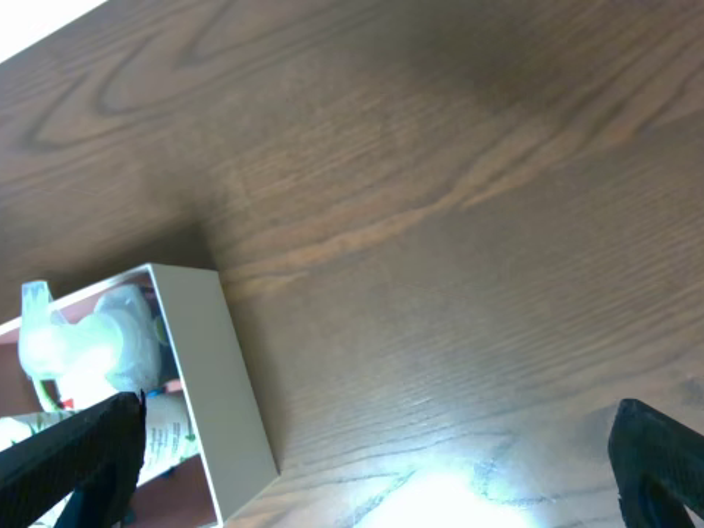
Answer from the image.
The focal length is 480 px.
In this image, the depth of the surface at (118, 442) is roughly 8.9 cm.
The distance from the surface at (96, 297) to the surface at (65, 220) is 16.1 cm.
From the viewpoint of this photo, the surface at (65, 220) is 49.1 cm away.
The surface at (236, 122) is at a depth of 44.6 cm.
The straight-line distance between the surface at (282, 144) and the surface at (361, 393) is 22.9 cm.
Along the camera's viewing axis, the surface at (96, 297) is 37.7 cm out.
The distance from the camera to the surface at (361, 393) is 39.3 cm.
